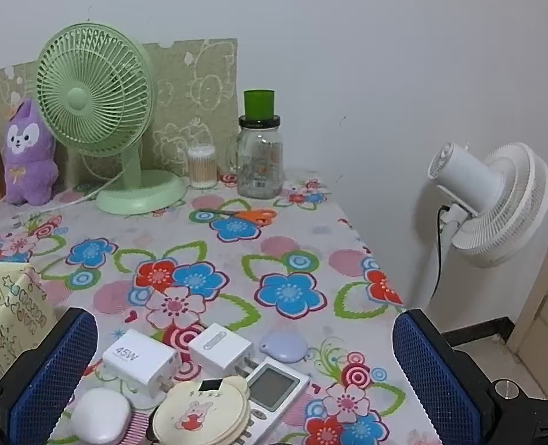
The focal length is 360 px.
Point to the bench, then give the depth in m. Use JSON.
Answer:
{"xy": [282, 260], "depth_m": 0.465}

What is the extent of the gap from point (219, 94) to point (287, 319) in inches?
19.23

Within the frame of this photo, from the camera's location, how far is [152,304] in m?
0.378

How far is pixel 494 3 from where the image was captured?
63.5cm

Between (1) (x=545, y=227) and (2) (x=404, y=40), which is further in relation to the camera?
(1) (x=545, y=227)

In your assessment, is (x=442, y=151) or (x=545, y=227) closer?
(x=442, y=151)

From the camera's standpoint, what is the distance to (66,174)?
69.2cm

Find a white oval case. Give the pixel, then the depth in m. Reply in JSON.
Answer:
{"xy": [100, 416], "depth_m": 0.225}

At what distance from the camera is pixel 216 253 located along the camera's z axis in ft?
1.556

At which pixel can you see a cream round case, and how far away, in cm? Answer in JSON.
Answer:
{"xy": [202, 416], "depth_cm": 22.6}

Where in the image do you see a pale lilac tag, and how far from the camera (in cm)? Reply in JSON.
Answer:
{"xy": [283, 347], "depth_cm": 32.3}

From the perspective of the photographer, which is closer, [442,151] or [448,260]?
[442,151]

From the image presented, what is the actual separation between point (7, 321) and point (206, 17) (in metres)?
0.618

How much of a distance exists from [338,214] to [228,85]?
33.6cm

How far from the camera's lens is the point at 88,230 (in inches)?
20.59

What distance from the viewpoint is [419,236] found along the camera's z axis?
35.69 inches

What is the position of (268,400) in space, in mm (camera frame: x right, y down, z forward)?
(-2, 139, 256)

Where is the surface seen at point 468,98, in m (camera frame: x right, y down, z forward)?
(0.484, -0.295, 0.749)

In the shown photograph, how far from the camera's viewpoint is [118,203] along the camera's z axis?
22.80 inches

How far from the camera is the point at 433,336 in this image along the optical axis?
0.093 m

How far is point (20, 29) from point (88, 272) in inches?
22.13
